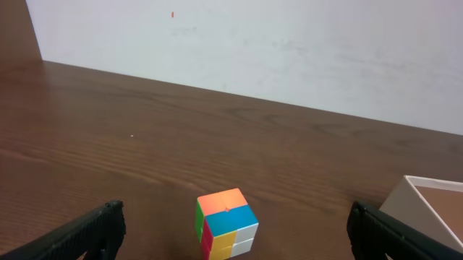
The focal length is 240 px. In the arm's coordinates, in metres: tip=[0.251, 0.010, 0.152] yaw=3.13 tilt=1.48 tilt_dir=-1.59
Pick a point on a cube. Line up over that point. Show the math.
Cube: pixel (226, 224)
Spot straight below the gripper: below the picture
Error right in the picture ≈ 0.012 m
Error up in the picture ≈ 0.080 m
Picture right, in the arm's axes = (cos(yaw), sin(yaw)) = (cos(3.13), sin(3.13)) = (-1.000, 0.012)
Picture up, in the arm's axes = (-sin(yaw), cos(yaw)) = (-0.012, -1.000)
Move = error right × picture right + error up × picture up = 0.012 × (-1.000, 0.012) + 0.080 × (-0.012, -1.000) = (-0.013, -0.080) m
Goal = tip + move = (0.251, 0.010) + (-0.013, -0.080) = (0.238, -0.070) m
Distance to move = √((-0.013)² + (-0.080)²) = 0.081 m
Lined up to begin with (within 0.02 m)? 0.081 ≥ 0.02, so no
